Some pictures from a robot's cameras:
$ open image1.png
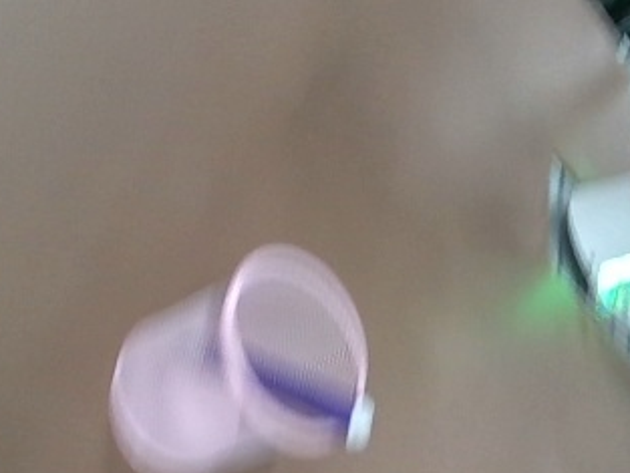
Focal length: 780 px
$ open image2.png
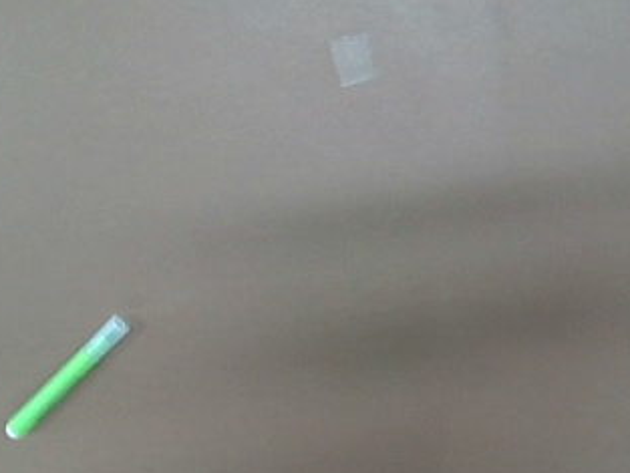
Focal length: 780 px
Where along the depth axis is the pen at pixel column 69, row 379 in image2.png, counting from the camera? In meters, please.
0.588 meters.
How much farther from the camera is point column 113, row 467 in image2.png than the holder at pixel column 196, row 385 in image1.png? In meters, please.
0.240 meters.
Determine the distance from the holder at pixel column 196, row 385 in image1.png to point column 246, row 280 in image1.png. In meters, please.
0.054 meters.
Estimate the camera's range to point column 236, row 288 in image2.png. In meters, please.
0.556 meters.
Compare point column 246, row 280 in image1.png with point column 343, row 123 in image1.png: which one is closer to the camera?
Point column 246, row 280 in image1.png.
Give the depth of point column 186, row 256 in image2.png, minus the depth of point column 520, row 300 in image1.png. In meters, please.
-0.212 meters.
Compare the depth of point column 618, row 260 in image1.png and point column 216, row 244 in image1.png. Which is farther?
Point column 618, row 260 in image1.png.
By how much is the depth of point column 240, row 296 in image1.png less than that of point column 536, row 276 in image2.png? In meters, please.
0.155 meters.
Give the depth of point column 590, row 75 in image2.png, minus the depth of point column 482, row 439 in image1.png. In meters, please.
-0.135 meters.
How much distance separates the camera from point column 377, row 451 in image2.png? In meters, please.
0.565 meters.
